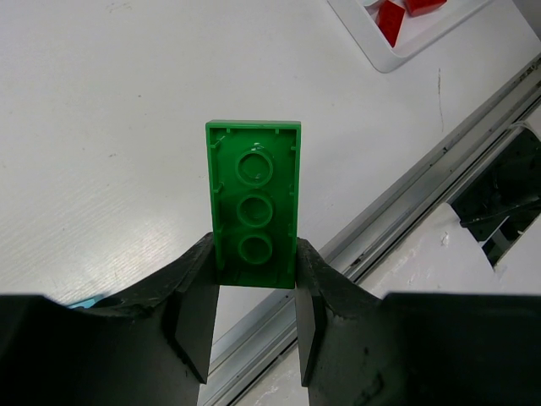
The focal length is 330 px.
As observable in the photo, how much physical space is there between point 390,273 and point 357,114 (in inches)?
8.52

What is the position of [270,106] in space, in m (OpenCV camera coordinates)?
(-0.001, -0.128, 0.424)

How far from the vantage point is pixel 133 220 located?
0.368 meters

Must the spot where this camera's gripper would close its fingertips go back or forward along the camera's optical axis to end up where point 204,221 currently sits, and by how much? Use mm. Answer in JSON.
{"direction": "forward", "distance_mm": 237}

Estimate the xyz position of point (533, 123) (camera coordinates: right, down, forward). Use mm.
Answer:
(419, -132, 523)

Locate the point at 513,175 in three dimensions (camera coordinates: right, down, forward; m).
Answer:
(0.343, -0.043, 0.464)

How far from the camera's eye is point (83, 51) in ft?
1.234

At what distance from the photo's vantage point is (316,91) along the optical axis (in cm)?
44.3

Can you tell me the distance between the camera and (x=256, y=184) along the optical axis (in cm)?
11.8

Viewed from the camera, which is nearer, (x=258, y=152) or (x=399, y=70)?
(x=258, y=152)

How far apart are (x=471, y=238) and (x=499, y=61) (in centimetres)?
30.0

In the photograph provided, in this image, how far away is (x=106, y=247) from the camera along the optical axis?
35.8 cm

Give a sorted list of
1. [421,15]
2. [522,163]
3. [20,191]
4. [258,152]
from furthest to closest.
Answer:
[421,15]
[522,163]
[20,191]
[258,152]

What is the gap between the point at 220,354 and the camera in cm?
37.7

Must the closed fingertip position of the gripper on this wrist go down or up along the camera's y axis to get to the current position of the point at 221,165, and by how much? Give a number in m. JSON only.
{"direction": "up", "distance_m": 0.031}

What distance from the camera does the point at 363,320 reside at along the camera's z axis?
0.136 feet

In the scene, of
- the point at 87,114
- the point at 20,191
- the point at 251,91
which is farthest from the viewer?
the point at 251,91

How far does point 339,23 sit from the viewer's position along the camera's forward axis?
465mm

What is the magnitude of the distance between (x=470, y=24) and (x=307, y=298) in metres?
0.621

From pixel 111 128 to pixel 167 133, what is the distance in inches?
2.44

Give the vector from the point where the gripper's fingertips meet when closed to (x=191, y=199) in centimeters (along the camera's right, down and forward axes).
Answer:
(-8.6, -2.5, 23.7)

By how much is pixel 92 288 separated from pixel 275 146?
1.054 ft

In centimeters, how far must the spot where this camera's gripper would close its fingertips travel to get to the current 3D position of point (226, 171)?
4.3

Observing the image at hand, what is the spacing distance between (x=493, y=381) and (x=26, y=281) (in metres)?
0.413

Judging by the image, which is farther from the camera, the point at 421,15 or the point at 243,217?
the point at 421,15

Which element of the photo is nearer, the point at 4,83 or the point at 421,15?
the point at 4,83

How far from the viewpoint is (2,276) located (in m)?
0.331
